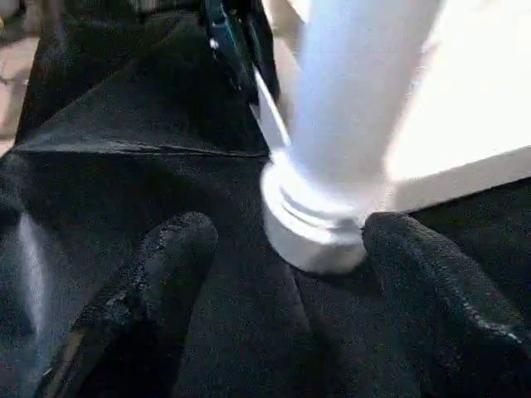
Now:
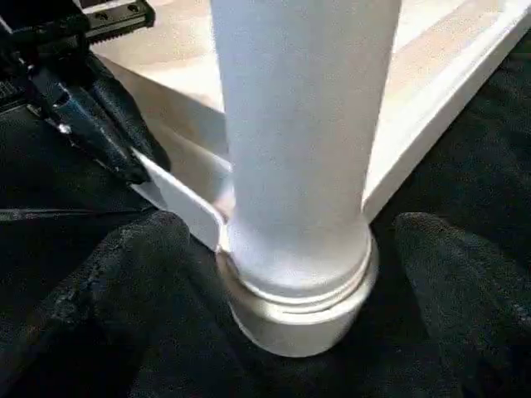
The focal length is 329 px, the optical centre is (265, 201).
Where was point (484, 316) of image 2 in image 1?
on the gripper
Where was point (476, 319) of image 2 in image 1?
on the gripper
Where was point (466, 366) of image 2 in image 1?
on the gripper
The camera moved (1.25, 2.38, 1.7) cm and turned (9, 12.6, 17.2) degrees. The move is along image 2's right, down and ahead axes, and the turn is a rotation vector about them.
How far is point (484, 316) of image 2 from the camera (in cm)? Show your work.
Same point in image 1: it moves with the camera, so can't triangulate
Depth: about 6.2 cm
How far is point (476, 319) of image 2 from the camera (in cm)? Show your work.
Same point in image 1: it moves with the camera, so can't triangulate
Depth: about 6.4 cm
